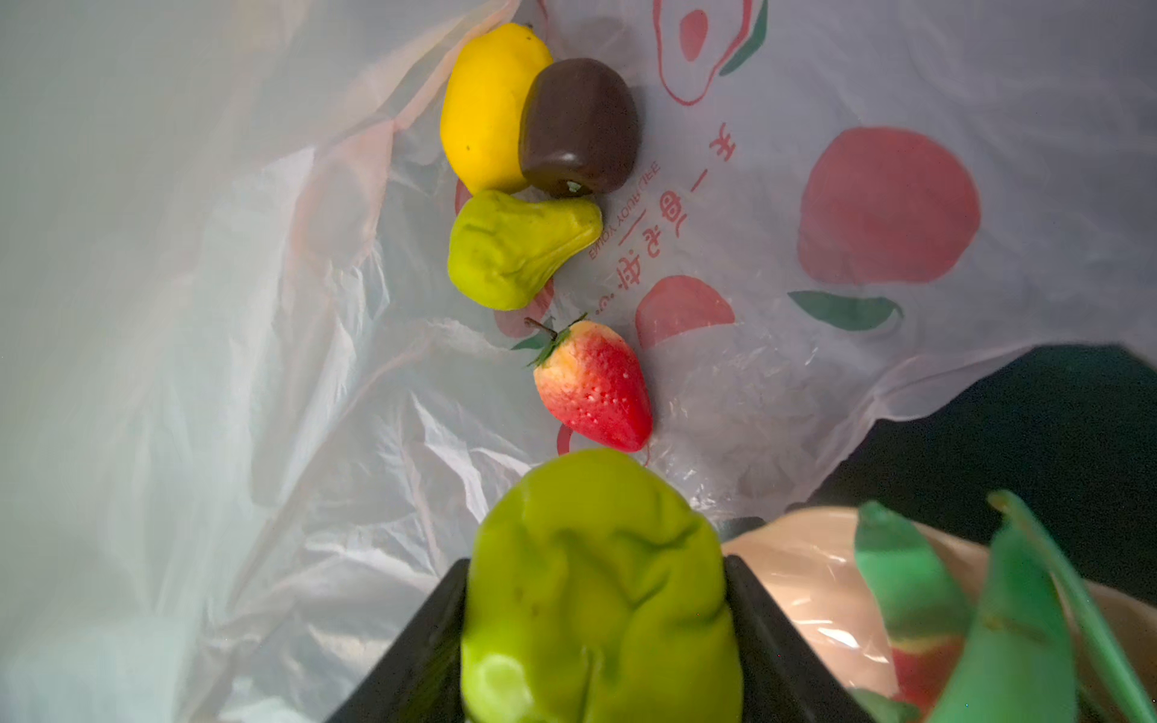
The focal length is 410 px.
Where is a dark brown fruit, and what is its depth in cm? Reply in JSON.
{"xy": [580, 137], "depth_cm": 19.2}
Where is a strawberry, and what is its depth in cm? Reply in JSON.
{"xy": [588, 372], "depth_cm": 20.8}
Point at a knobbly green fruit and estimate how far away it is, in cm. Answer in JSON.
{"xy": [512, 239], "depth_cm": 22.4}
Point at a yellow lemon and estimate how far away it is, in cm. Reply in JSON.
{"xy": [500, 64], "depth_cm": 21.4}
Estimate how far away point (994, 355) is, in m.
0.141
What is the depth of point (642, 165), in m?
0.220
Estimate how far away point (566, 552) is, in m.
0.078
